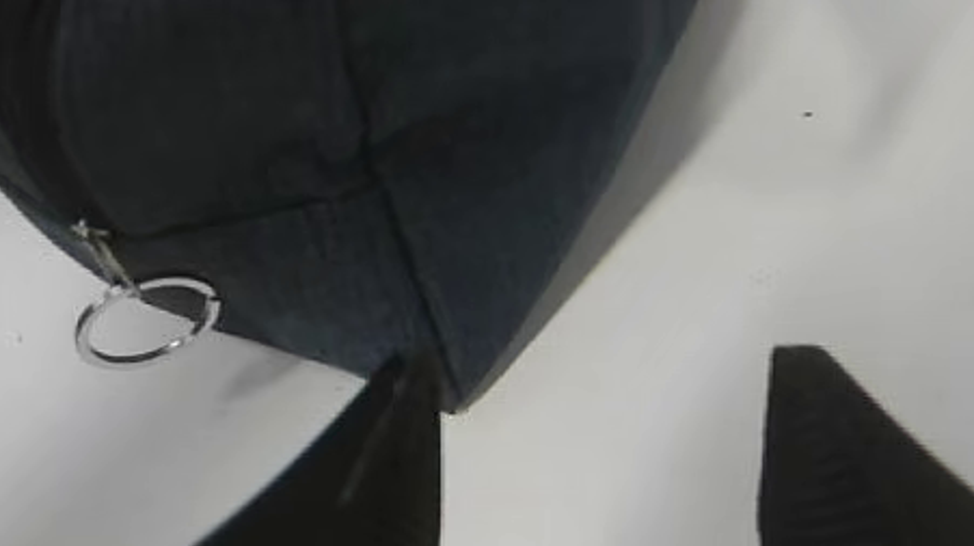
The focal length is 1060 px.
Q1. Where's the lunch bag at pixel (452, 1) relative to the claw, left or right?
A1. Compared with the jaws, the lunch bag at pixel (452, 1) is off to the left.

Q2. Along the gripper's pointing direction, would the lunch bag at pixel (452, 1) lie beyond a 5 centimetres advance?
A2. Yep

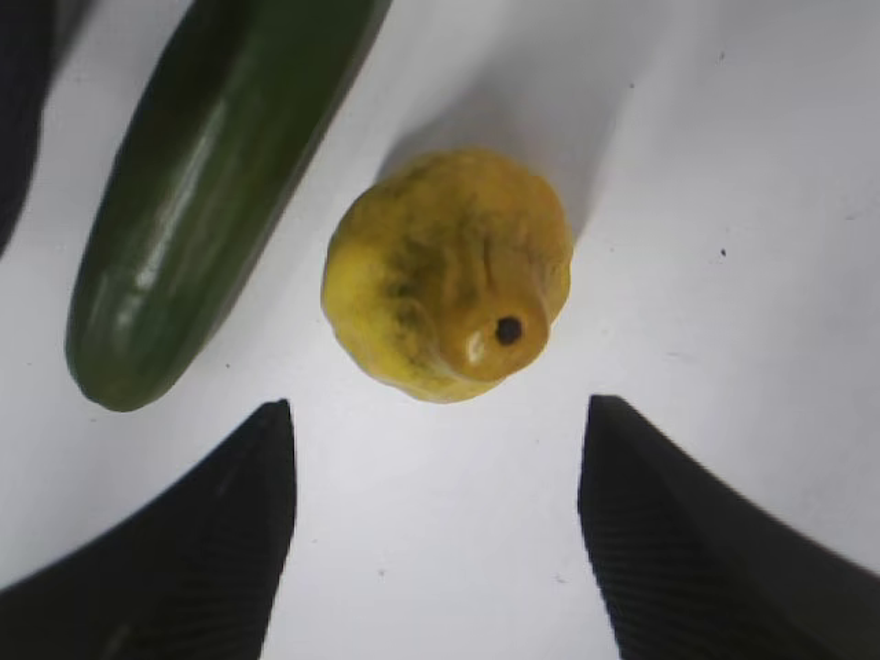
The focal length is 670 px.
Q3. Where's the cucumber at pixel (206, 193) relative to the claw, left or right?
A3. Compared with the jaws, the cucumber at pixel (206, 193) is off to the left.

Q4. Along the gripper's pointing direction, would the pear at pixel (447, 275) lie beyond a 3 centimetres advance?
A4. Yep

